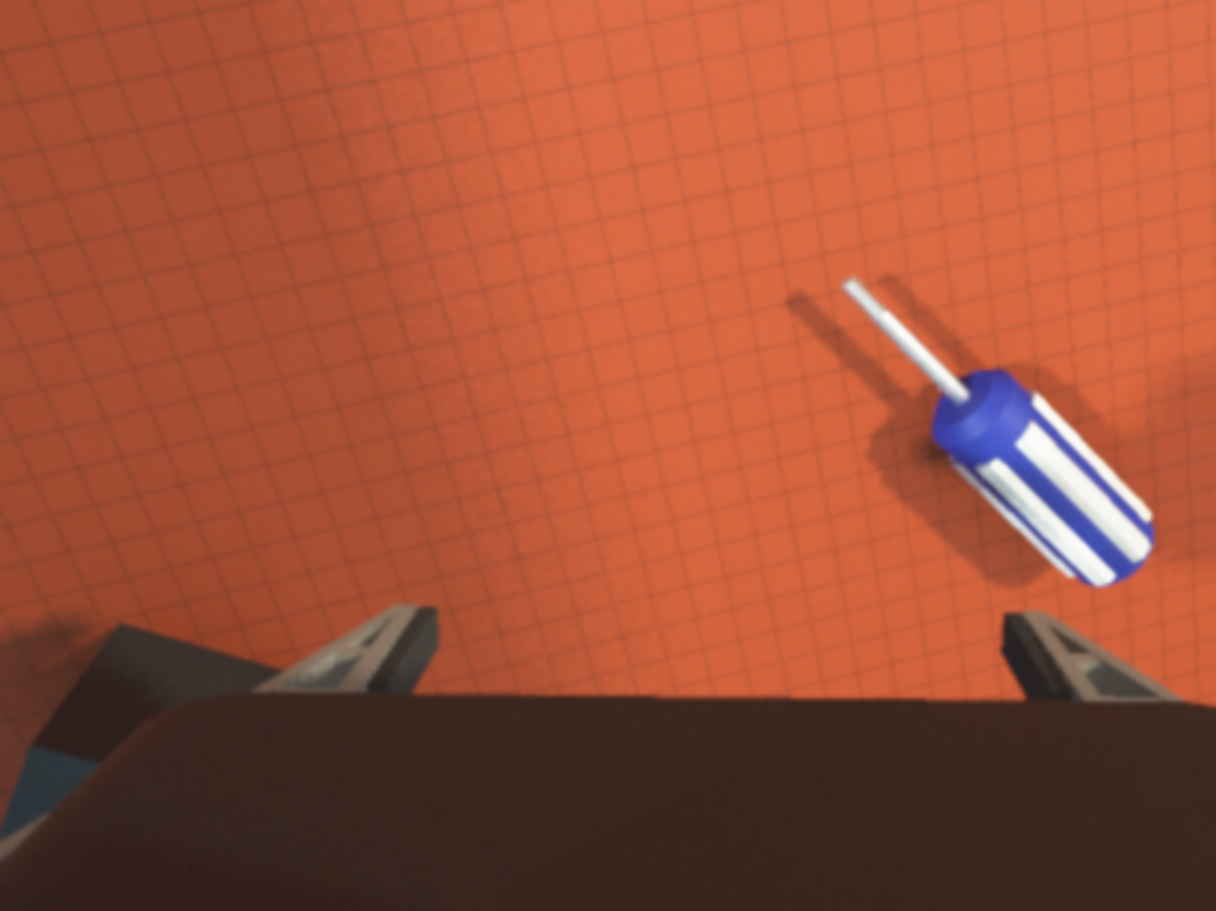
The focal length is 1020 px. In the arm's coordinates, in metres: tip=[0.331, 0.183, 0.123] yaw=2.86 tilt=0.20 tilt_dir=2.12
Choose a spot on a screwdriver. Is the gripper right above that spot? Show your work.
Screwdriver: pixel (1028, 462)
Where the gripper would land: (655, 361)
Gap right in the picture ≈ 0.074 m
Gap up in the picture ≈ -0.017 m
Picture right, in the arm's axes = (cos(yaw), sin(yaw)) = (cos(2.86), sin(2.86)) = (-0.961, 0.278)
Picture up, in the arm's axes = (-sin(yaw), cos(yaw)) = (-0.278, -0.961)
Move = gap right · picture right + gap up · picture up = 0.074 · (-0.961, 0.278) + (-0.017) · (-0.278, -0.961) = (-0.066, 0.037) m
Target = tip + move = (0.331, 0.183) + (-0.066, 0.037) = (0.265, 0.220) m
Distance to move = √((-0.066)² + 0.037²) = 0.076 m
Lined up (within 0.02 m)? 0.076 ≥ 0.02, so no
